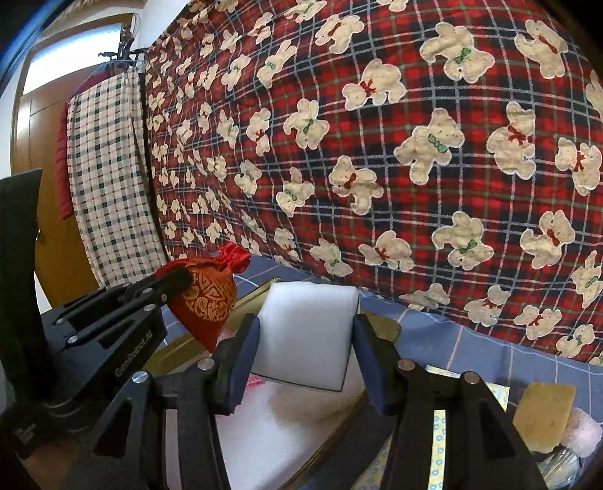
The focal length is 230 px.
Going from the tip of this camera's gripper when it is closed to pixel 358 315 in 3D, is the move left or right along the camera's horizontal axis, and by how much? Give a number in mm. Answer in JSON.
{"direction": "right", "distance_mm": 27}

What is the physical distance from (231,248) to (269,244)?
22.9 cm

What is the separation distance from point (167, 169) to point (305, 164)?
2.119 ft

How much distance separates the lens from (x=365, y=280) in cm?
34.1

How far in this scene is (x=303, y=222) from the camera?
35.4 cm

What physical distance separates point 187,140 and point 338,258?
456 mm

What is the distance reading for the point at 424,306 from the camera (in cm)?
29.5

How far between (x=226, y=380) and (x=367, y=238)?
10.31 inches

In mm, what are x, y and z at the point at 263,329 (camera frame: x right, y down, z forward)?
(-22, 38, 120)

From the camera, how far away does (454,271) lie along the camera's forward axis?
0.24 metres

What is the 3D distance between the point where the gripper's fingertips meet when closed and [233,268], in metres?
0.13

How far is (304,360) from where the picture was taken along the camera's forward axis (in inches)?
4.29

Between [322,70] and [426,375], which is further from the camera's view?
[322,70]

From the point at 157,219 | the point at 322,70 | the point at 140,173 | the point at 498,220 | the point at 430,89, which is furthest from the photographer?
the point at 157,219

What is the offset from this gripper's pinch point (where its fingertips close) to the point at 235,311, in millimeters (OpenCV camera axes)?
(-94, 34, 167)

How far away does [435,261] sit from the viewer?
0.821 feet

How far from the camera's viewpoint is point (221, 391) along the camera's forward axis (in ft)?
0.21

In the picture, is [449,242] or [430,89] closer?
[430,89]

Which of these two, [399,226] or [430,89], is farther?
[399,226]

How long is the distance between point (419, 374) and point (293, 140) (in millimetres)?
305

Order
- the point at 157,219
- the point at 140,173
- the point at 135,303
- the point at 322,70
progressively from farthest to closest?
the point at 157,219
the point at 140,173
the point at 322,70
the point at 135,303

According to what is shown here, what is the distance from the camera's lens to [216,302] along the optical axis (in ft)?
0.61

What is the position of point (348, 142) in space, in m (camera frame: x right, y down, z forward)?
(0.052, -0.136, 0.244)

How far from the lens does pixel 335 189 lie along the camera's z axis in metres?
0.29

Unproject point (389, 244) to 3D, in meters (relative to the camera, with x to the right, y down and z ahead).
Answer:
(0.108, -0.019, 0.279)

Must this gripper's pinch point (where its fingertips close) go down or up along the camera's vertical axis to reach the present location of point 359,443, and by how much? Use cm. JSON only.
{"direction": "down", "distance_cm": 13.2}

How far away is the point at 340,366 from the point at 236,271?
0.17 metres
